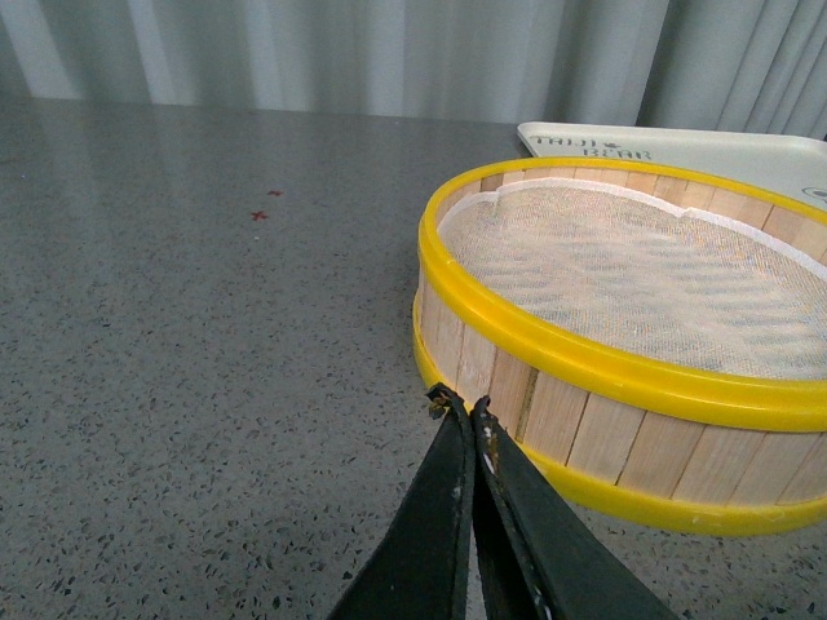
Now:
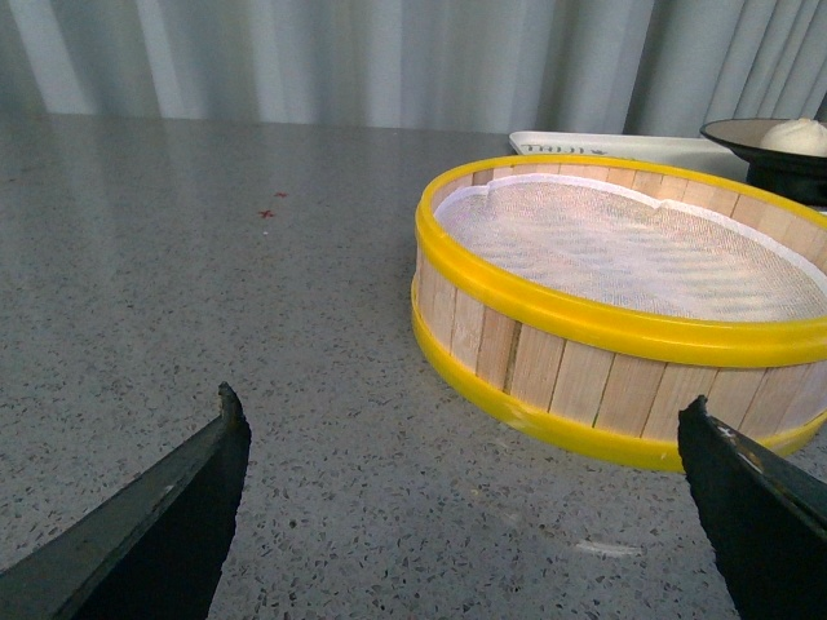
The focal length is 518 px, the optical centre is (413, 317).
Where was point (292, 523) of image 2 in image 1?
[276, 602]
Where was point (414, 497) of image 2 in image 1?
hidden
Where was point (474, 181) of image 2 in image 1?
[483, 187]
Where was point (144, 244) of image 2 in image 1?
[125, 251]
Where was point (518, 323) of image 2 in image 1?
[535, 369]
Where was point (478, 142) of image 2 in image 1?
[485, 133]
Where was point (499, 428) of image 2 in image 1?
hidden
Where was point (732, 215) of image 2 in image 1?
[763, 227]
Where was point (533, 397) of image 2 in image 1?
[549, 448]
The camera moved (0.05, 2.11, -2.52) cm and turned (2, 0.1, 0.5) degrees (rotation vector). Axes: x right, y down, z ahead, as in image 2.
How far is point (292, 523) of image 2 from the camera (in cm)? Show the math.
Same point in image 1: (276, 602)
Lens distortion: small
Without the rotation = (276, 602) rotated by (-2, -0.1, -0.5) degrees = (275, 627)
Disparity in y = 627 - 523 = 104 px
Pixels from centre = 627 - 317 = 310 px
Depth = (focal length * move down - pixels from centre * move ahead) / disparity = (518 * 2.11 - 310 * (-2.52)) / 104 = (1092.98 - (-781.2)) / 104 = 1874.18 / 104 = 18.0 cm
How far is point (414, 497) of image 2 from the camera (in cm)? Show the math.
Same point in image 1: hidden, so can't triangulate
Estimated depth ~ 18.9 cm
